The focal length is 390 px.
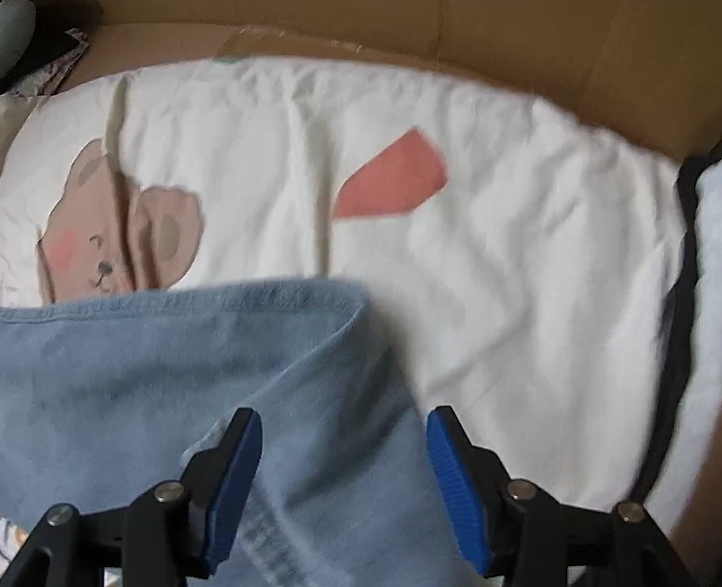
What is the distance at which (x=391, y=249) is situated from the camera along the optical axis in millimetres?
232

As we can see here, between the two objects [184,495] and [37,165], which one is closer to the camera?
[184,495]

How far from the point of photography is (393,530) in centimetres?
17.9

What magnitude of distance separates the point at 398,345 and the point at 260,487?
0.358 ft

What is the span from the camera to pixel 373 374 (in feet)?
0.649

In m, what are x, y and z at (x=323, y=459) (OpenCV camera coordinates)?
(-0.018, 0.081, 0.179)

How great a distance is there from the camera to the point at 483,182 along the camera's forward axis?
0.769ft

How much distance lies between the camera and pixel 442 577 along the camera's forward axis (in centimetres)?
16.2

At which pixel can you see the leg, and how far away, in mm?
[100, 378], 212 mm

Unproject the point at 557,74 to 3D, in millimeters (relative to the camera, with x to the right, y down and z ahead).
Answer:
(147, -164, 231)

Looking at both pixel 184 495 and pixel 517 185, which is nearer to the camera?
pixel 184 495

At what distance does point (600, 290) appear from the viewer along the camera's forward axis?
0.674 ft

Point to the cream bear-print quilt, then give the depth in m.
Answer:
(502, 276), 0.220 m

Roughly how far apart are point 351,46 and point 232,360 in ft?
0.920

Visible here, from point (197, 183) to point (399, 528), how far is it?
0.258 metres

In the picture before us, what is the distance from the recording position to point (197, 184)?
10.08 inches

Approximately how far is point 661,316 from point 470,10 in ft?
0.794

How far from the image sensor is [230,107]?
10.69 inches
